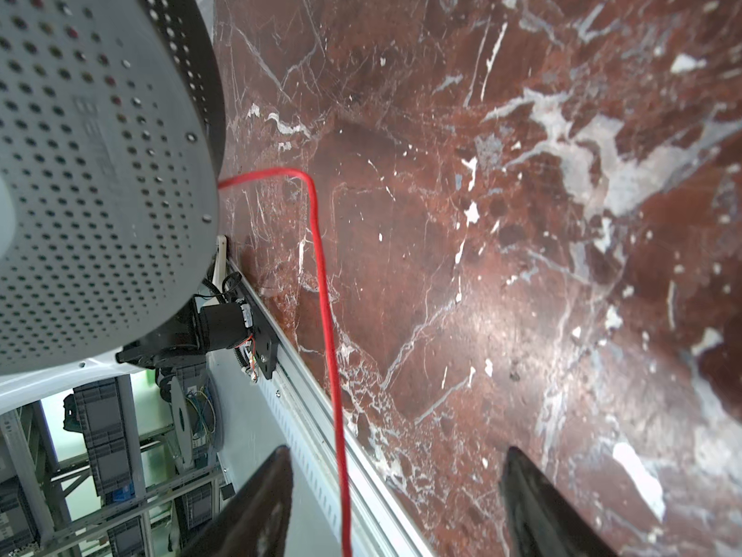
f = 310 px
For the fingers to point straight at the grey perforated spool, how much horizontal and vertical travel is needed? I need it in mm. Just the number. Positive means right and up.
-83, 88
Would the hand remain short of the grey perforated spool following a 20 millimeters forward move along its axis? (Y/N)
Y
